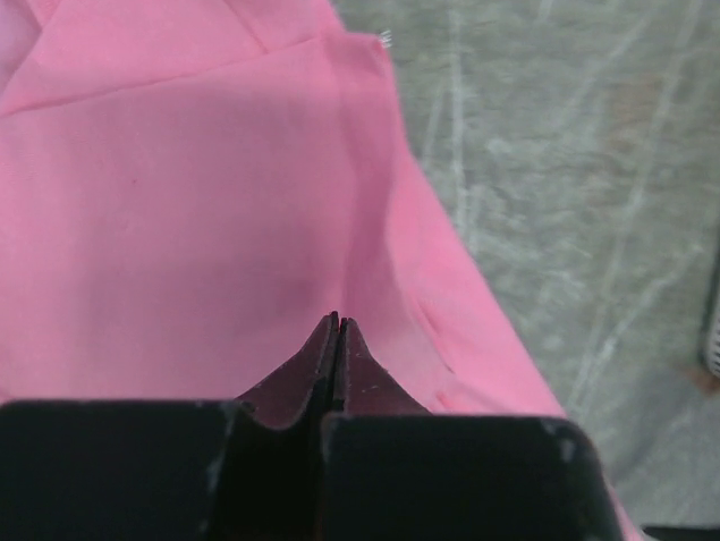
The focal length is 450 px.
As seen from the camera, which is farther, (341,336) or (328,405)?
(341,336)

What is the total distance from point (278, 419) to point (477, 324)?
0.654ft

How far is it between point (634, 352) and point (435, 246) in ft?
0.861

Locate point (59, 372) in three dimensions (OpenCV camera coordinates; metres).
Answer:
(-0.101, 0.034, 0.147)

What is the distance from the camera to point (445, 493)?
30 millimetres

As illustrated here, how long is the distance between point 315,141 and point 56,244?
100 mm

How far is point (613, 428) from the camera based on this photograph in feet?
1.255

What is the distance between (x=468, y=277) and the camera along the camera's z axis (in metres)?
0.240

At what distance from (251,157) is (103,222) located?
5.6 centimetres

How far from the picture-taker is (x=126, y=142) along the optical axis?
0.147 m

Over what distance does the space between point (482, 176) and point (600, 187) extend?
11.5cm

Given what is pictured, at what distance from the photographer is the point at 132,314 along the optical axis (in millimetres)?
156

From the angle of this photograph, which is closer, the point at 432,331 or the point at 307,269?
the point at 307,269

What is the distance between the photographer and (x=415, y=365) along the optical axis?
22.5 cm

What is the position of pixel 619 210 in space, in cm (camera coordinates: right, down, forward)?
(18.9, -4.4, 32.0)

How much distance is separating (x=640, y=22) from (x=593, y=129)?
79 millimetres

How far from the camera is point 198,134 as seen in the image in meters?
0.158

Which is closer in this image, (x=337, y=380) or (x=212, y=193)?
(x=337, y=380)

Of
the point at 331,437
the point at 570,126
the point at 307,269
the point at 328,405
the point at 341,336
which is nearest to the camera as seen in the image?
the point at 331,437

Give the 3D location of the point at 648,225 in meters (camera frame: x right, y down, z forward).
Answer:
(0.226, -0.036, 0.345)

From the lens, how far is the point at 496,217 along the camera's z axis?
25.5 centimetres

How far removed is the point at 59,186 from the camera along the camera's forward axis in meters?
0.138

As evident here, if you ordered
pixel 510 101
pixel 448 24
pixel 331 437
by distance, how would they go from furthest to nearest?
pixel 510 101, pixel 448 24, pixel 331 437
